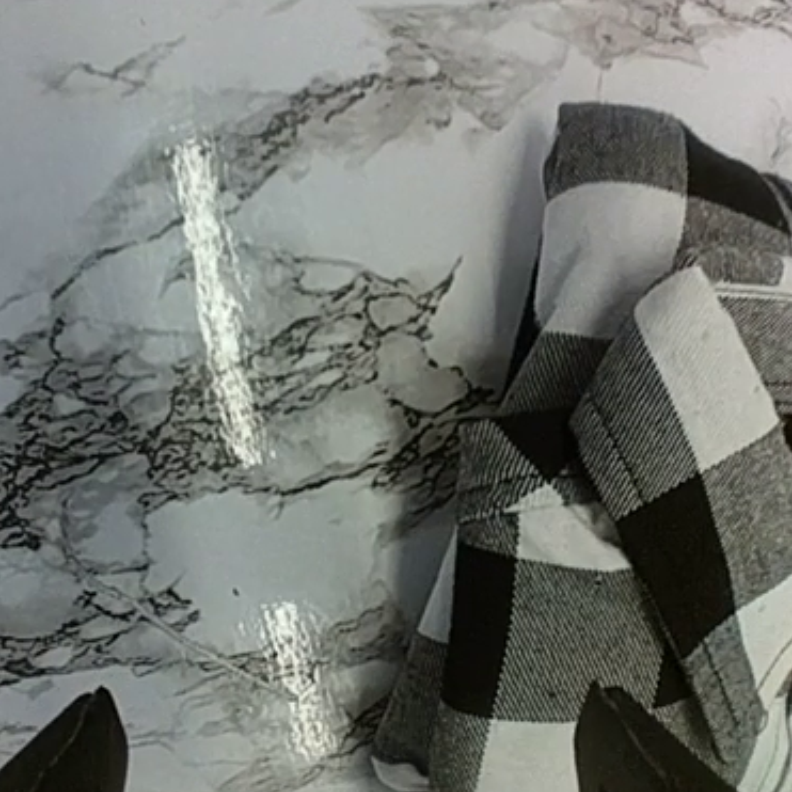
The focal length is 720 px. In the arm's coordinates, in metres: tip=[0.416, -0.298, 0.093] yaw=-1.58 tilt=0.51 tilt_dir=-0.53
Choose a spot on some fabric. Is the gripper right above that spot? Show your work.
Fabric: pixel (641, 553)
Where the gripper would land: (265, 583)
Offset right in the image ≈ 0.067 m
Offset up in the image ≈ 0.014 m
Image right, in the arm's axes = (cos(yaw), sin(yaw)) = (cos(-1.58), sin(-1.58)) = (-0.009, -1.000)
Image up, in the arm's axes = (-sin(yaw), cos(yaw)) = (1.000, -0.009)
Move = offset right × image right + offset up × image up = 0.067 × (-0.009, -1.000) + 0.014 × (1.000, -0.009) = (0.013, -0.067) m
Goal = tip + move = (0.416, -0.298) + (0.013, -0.067) = (0.429, -0.365) m
Distance to move = √(0.013² + (-0.067)²) = 0.068 m
Lined up (within 0.02 m)? 0.068 ≥ 0.02, so no
